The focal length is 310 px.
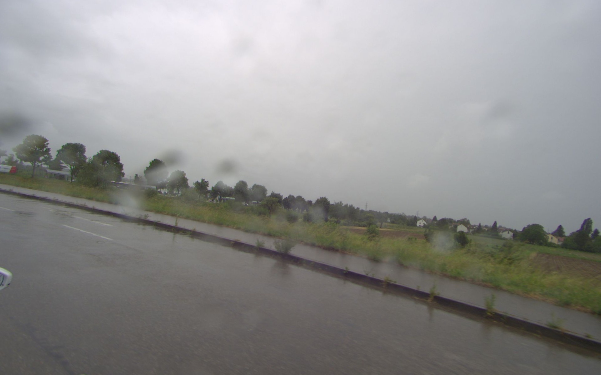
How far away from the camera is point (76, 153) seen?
77774mm

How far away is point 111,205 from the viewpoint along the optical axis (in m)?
16.3

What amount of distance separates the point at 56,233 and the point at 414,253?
1023cm

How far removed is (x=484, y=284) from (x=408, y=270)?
6.01 feet

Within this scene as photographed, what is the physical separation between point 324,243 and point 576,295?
650 cm

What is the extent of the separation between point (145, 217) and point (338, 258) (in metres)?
7.96

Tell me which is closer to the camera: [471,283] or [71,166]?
[471,283]

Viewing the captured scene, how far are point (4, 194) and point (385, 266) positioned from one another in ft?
65.2

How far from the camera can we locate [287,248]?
8.61m

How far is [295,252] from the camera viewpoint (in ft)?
31.0

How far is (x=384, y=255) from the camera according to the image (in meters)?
9.98

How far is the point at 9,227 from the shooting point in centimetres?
791

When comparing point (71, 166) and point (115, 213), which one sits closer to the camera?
point (115, 213)

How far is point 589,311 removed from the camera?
20.1 feet

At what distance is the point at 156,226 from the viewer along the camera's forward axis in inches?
464

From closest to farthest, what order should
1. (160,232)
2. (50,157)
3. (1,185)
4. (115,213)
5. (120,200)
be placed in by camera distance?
(160,232) < (115,213) < (120,200) < (1,185) < (50,157)

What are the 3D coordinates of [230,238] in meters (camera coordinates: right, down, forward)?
(-2.47, 1.41, 10.65)

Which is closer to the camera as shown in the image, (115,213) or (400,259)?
(400,259)

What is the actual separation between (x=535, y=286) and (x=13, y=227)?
1313 cm

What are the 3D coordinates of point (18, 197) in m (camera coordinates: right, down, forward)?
(-14.64, 0.10, 15.97)

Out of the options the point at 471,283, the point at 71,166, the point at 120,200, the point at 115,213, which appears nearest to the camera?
the point at 471,283

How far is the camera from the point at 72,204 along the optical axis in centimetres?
1456

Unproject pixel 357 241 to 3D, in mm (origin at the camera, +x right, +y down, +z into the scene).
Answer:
(2029, 1580, 11194)
